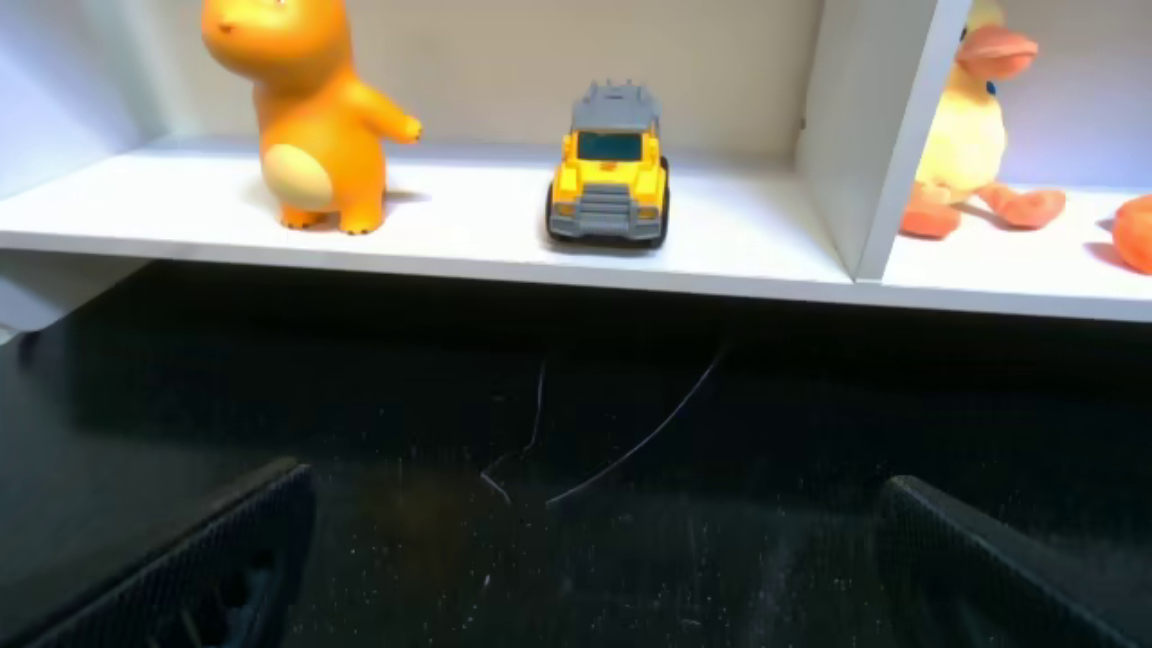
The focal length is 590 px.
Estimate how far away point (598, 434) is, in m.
0.323
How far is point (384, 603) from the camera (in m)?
0.242
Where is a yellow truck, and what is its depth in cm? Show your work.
Pixel: (609, 182)
Edges: (562, 159), (666, 167)
Size in the image = √((666 - 562)² + (167 - 159)²) = 104 px
Actual size ≈ 5.3 cm
Distance = focal length × actual size / size in the image = 590 × 5.3 / 104 = 30.1 cm
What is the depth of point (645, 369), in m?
0.369
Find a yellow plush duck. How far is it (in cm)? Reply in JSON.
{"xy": [958, 171], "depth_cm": 31.8}
